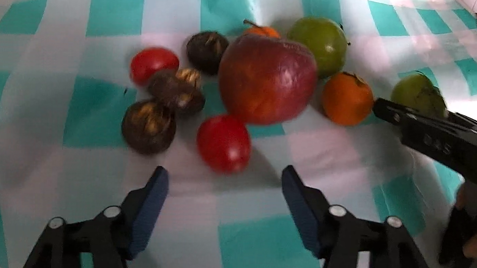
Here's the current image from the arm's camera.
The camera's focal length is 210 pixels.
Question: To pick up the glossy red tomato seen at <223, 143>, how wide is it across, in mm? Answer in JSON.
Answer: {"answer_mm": 30}

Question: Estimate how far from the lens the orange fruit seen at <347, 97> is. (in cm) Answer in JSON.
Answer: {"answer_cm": 14}

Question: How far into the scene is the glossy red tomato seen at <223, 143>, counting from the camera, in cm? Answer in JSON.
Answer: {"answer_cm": 12}

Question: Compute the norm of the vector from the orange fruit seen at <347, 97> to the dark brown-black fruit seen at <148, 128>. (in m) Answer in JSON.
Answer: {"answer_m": 0.14}

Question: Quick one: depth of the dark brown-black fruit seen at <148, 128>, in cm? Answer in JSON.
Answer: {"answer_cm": 12}

